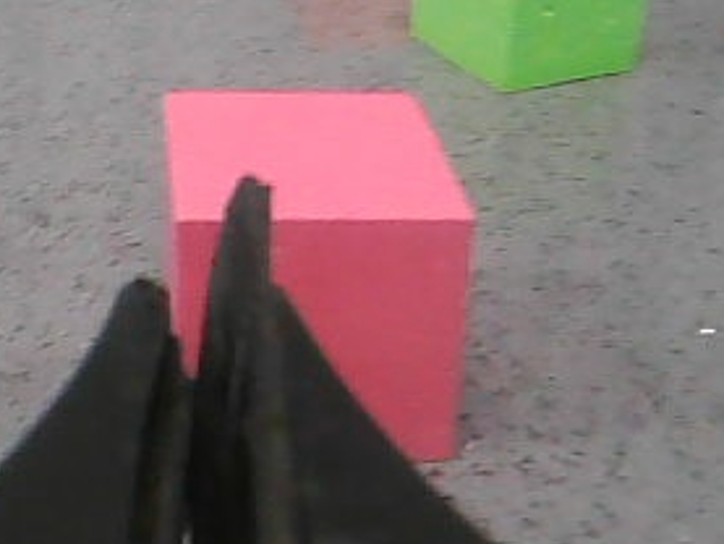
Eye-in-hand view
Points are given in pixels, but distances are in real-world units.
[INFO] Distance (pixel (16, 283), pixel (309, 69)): 7 in
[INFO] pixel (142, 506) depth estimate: 3 in
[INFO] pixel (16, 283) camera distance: 13 in
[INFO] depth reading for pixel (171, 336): 4 in
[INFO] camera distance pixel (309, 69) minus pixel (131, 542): 15 in
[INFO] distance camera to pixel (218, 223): 10 in
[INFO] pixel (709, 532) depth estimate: 11 in
